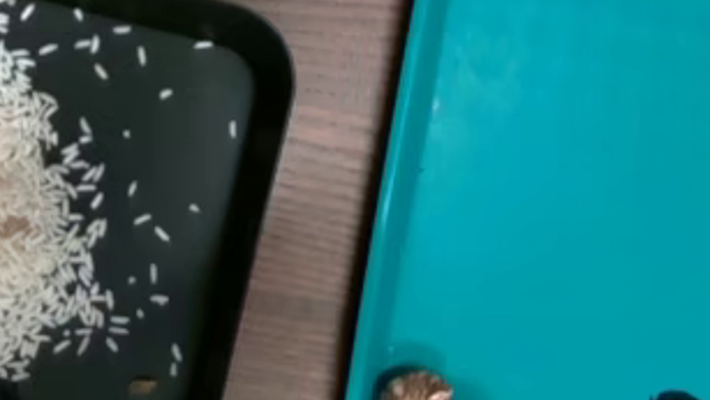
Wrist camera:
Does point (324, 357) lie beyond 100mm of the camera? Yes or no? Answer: yes
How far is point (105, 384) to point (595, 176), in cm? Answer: 20.5
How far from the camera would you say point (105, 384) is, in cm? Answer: 27.4
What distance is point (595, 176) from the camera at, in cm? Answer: 30.6
